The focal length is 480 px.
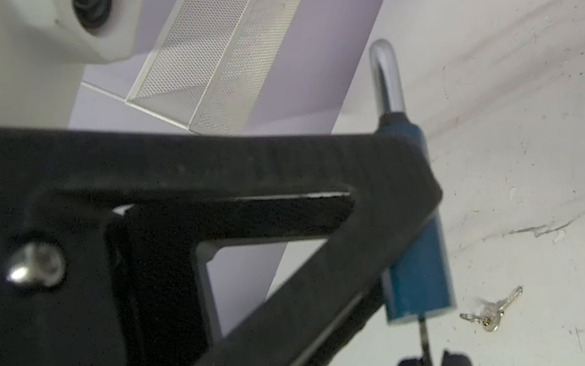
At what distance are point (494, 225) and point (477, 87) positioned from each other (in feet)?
0.439

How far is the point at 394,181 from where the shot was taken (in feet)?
0.289

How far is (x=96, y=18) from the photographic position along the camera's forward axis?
0.484 ft

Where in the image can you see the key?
(427, 341)

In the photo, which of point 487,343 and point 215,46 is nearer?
point 487,343

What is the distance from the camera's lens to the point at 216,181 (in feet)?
0.302

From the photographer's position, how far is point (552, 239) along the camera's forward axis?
30.0 cm

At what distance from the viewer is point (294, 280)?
0.084 m

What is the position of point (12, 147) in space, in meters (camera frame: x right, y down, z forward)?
(-0.042, -0.006, 0.092)

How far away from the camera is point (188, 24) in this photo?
0.598m

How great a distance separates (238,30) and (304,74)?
21.0 cm

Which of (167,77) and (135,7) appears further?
(167,77)

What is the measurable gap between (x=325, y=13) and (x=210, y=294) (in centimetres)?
59.6

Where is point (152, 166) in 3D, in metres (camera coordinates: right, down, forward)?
(-0.022, -0.003, 0.093)

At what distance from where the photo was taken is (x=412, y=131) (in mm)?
96

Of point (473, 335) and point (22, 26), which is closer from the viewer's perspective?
point (22, 26)

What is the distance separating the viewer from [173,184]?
92mm

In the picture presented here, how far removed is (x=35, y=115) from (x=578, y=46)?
13.49 inches
